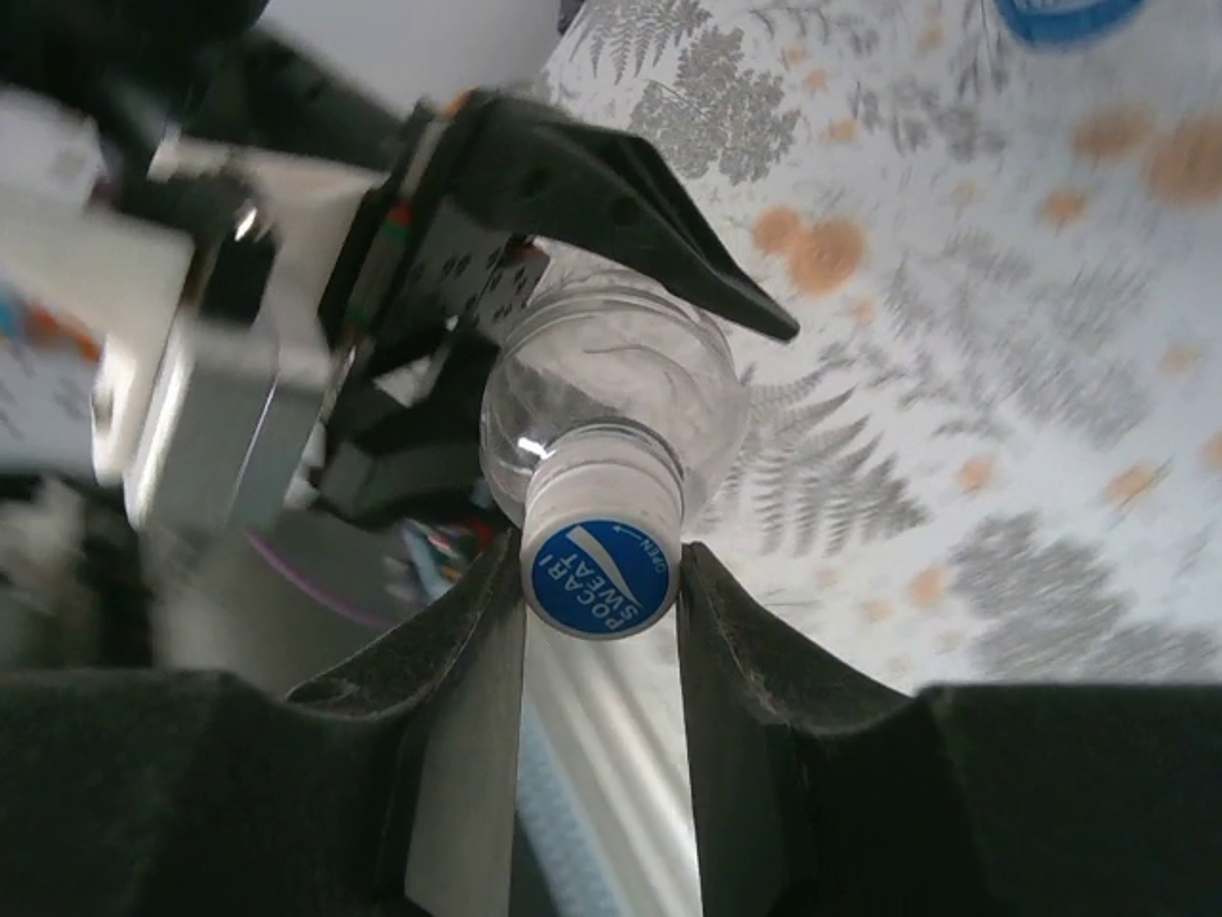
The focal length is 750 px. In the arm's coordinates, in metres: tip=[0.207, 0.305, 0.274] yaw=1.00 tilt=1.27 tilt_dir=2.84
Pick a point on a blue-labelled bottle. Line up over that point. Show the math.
Blue-labelled bottle: at (613, 430)
Where the gripper would land: (605, 552)
Error right in the image ≈ 0.003 m
Error up in the image ≈ 0.025 m
Image right, in the arm's axes = (cos(yaw), sin(yaw)) = (cos(1.00), sin(1.00)) = (0.540, 0.841)
Image up, in the arm's axes = (-sin(yaw), cos(yaw)) = (-0.841, 0.540)
Move = error right × image right + error up × image up = 0.003 × (0.540, 0.841) + 0.025 × (-0.841, 0.540) = (-0.019, 0.016) m
New position = tip + move = (0.207, 0.305) + (-0.019, 0.016) = (0.188, 0.321) m
Length of the move = √((-0.019)² + 0.016²) = 0.025 m
Lined up before the move (within 0.02 m)? 0.025 ≥ 0.02, so no
